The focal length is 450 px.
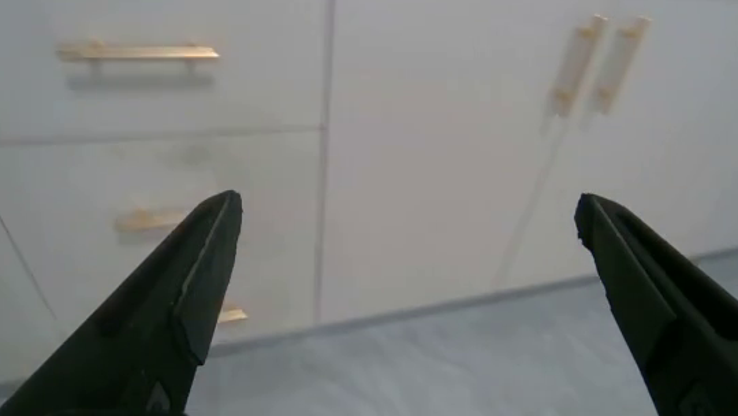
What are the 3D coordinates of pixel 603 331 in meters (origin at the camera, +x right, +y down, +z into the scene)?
(0.595, 0.314, 1.105)

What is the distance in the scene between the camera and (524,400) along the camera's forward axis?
0.947 metres

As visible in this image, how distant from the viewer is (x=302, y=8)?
512 millimetres

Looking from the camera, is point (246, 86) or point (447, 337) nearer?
point (246, 86)

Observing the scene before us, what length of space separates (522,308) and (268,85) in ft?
2.902

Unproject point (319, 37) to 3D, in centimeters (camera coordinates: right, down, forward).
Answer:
(-6.0, -20.4, 54.0)

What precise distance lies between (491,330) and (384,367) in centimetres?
29.0

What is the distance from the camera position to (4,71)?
0.459m

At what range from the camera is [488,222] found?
2.886 ft

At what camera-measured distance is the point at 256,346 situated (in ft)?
3.187

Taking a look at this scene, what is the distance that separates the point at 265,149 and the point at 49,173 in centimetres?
25.4

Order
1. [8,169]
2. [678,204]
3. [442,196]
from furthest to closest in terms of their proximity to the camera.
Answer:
1. [678,204]
2. [442,196]
3. [8,169]

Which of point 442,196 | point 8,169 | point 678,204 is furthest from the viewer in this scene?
point 678,204

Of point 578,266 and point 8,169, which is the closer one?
point 8,169

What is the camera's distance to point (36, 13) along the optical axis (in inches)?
17.17

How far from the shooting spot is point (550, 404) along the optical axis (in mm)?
944

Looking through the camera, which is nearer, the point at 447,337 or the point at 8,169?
the point at 8,169

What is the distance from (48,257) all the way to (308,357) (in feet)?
1.778

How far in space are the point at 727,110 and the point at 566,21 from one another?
1.761 feet

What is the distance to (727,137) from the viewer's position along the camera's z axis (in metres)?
0.966

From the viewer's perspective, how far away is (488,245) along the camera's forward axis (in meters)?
0.928

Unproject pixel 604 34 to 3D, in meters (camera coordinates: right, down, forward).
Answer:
(0.356, -0.261, 0.665)

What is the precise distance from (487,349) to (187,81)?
0.856 m
